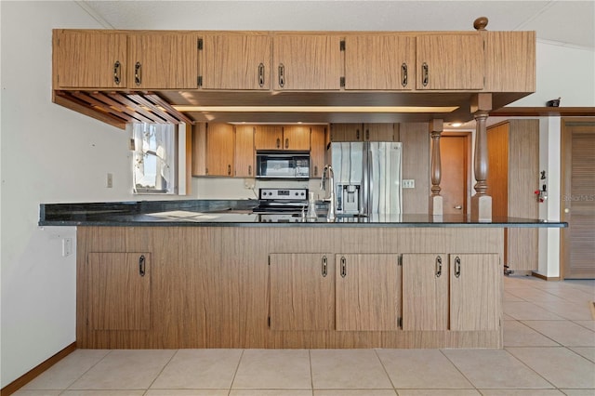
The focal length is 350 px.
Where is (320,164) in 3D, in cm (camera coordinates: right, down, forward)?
(34, -51, 527)

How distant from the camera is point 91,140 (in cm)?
260

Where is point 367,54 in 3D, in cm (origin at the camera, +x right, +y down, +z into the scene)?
(49, -100, 242)

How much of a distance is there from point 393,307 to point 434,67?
1.68m

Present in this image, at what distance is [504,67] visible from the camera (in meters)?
2.43

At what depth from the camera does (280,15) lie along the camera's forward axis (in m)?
2.96

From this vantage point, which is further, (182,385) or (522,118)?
(522,118)

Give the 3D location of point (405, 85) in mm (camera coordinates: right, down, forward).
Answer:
(754, -780, 2428)

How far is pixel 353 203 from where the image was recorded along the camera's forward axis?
180 inches

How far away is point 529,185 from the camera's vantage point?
4.70m

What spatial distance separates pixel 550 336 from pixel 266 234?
2.26 m

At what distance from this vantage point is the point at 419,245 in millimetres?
2357

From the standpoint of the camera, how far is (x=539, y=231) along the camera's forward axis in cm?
463

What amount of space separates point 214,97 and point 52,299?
169 centimetres

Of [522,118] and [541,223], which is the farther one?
[522,118]

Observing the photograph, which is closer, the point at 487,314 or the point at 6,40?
the point at 6,40

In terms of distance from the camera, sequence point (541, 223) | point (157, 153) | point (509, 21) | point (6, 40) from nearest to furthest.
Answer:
point (6, 40), point (541, 223), point (509, 21), point (157, 153)

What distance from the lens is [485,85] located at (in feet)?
7.98

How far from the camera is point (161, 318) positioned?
7.71 feet

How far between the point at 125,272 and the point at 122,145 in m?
1.25

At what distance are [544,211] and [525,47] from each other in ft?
9.89

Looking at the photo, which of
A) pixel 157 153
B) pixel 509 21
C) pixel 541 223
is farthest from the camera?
pixel 157 153

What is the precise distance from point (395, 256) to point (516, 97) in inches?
58.6
